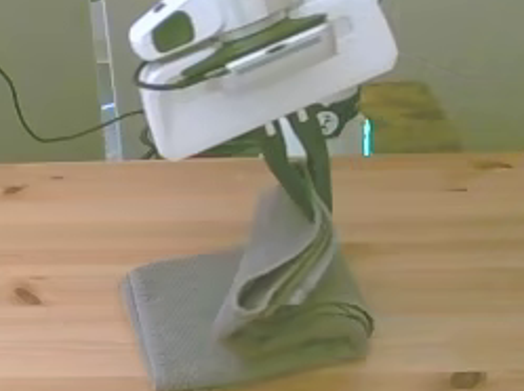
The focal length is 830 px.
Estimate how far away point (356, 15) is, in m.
0.621
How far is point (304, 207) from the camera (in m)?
0.673
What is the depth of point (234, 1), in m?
0.578
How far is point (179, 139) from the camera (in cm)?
63.0
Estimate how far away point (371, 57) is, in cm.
63.3
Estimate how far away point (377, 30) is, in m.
0.627
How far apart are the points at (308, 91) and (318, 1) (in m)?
0.067
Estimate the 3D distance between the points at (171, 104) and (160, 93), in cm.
1.2
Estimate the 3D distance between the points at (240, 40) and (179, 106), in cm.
6.6
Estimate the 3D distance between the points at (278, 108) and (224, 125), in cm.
4.4
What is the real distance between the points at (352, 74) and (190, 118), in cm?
12.8
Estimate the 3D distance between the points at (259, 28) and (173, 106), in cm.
8.5
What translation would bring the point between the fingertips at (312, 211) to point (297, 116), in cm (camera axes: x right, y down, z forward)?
-1.7, -7.3, -4.1
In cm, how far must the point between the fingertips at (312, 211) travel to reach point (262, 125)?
9.1
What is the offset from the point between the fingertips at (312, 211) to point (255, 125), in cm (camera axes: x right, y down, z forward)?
-5.0, -6.6, -4.4
